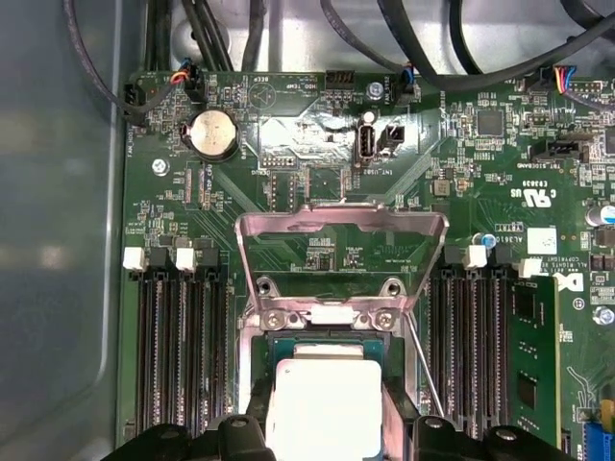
Q1. Distance of point (569, 438) from camera < 300 mm?
A1. yes

Q2. Distance, point (569, 438) to point (479, 212)?
A2. 100 mm

Q3. Is point (170, 231) nearer than 80 mm to the camera or not?
A3. no

